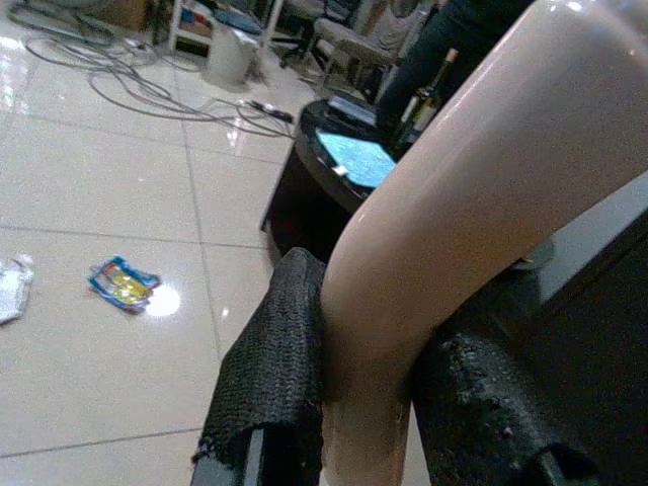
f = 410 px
Any idea how far the spot at pixel [413, 102] is from the spot at pixel [409, 288]?
[a] 274 centimeters
[b] 179 centimeters
[c] 117 centimeters
[d] 77 centimeters
Answer: c
What's the depth of the spot at pixel [409, 288] in this frame?
[a] 12 centimeters
[b] 6 centimeters
Answer: b
Where along the depth axis is the spot at pixel [84, 417], counting from the camera?
[a] 75 centimeters
[b] 44 centimeters
Answer: a
Given the spot at pixel [370, 460] and the spot at pixel [471, 345], return the one closer to the camera.
[a] the spot at pixel [471, 345]
[b] the spot at pixel [370, 460]
Answer: a
I want to know how far the spot at pixel [266, 223] is from the spot at pixel [370, 460].
[a] 266 centimeters
[b] 183 centimeters
[c] 126 centimeters
Answer: c
